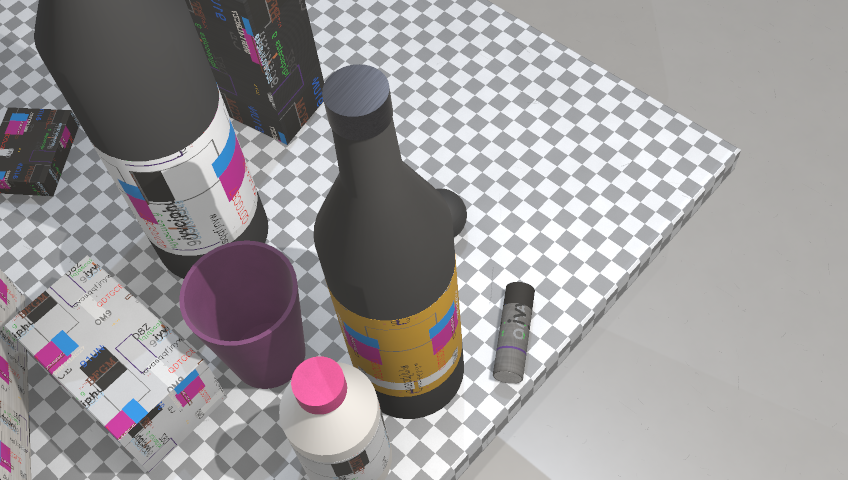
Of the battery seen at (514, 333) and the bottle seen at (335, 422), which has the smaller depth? The bottle
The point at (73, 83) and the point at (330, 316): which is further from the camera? The point at (330, 316)
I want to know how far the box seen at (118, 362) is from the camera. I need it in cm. 63 cm
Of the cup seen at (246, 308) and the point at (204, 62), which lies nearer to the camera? The point at (204, 62)
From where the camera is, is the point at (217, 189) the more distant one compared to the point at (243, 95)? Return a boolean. False
